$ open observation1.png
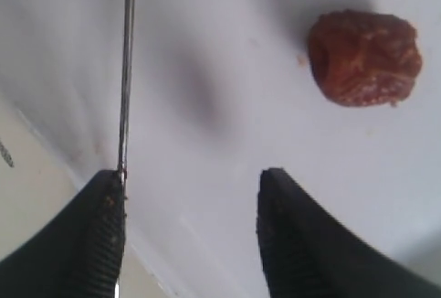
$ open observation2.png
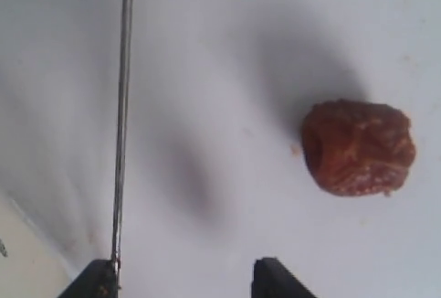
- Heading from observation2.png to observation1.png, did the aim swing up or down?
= down
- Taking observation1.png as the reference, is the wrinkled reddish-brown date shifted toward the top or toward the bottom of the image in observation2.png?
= toward the bottom
